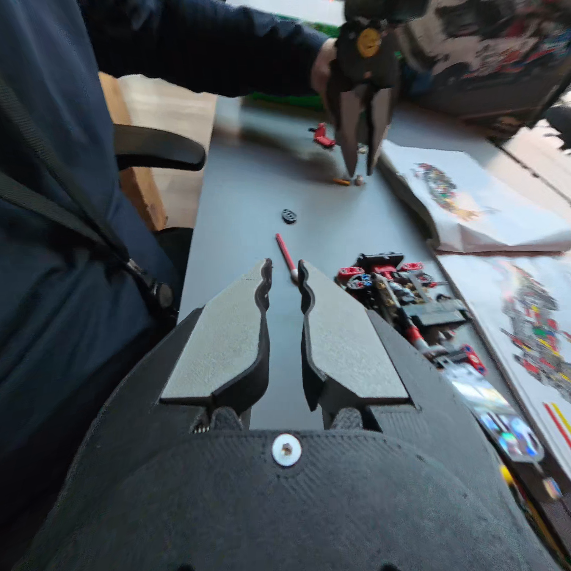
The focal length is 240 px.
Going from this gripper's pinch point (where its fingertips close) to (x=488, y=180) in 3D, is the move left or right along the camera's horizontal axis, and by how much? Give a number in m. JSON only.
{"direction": "right", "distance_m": 0.325}

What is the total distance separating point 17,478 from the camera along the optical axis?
0.156 meters

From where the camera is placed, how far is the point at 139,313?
0.712 ft

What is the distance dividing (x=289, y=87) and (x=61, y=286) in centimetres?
38.6

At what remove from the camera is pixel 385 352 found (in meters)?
0.077

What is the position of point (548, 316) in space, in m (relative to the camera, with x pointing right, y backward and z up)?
(0.264, -0.241, -0.031)

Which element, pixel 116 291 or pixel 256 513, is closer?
pixel 256 513

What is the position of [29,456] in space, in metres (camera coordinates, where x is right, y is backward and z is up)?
(-0.166, -0.156, -0.112)

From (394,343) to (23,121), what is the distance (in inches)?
9.33

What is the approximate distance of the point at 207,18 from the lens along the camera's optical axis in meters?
0.310

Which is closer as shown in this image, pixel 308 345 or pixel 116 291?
pixel 308 345

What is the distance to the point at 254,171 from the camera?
1.117ft

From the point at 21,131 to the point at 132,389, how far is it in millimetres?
186

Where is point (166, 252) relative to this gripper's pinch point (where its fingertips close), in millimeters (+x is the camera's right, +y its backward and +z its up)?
(-185, -221, 37)

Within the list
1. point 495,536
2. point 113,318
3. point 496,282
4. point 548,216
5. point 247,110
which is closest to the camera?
point 495,536

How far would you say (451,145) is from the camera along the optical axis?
481 millimetres

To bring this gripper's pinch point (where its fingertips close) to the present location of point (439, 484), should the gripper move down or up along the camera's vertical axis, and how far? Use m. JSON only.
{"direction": "down", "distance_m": 0.052}

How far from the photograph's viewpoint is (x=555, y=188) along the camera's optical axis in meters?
0.427

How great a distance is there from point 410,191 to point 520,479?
1.003 ft

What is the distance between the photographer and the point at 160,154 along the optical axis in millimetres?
351

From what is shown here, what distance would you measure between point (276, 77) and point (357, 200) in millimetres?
216

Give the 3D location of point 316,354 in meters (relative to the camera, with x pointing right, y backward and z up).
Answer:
(0.010, -0.076, -0.022)

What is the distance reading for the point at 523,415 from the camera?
0.609 feet

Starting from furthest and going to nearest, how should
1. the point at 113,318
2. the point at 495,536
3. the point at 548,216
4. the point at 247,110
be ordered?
the point at 247,110, the point at 548,216, the point at 113,318, the point at 495,536

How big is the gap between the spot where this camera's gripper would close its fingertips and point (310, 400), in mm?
94

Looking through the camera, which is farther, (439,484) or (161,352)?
(161,352)

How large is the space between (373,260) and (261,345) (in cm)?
16.9
